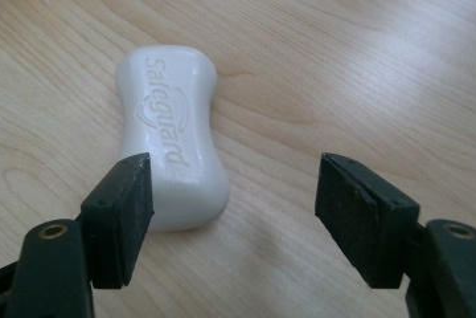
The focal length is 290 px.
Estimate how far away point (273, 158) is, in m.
0.15
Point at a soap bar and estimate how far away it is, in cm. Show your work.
Pixel: (164, 73)
Opposite edges: (160, 46), (181, 229)
Apparent size = sqrt((181 - 160)^2 + (229 - 46)^2) = 184 px
Real size ≈ 8.6 cm
Depth = focal length * real size / apparent size = 290 * 8.6 / 184 = 13.6 cm
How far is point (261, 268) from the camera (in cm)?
12.8
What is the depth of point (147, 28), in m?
0.19
